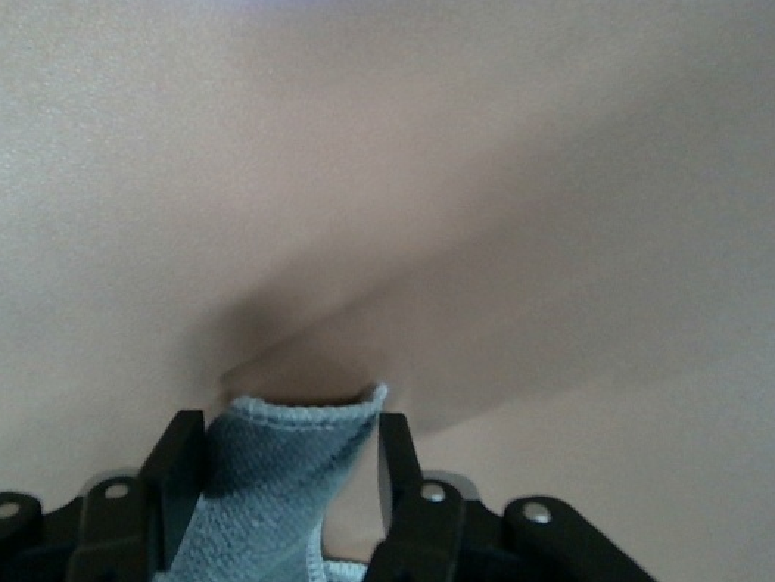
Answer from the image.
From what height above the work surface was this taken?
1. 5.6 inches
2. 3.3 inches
1
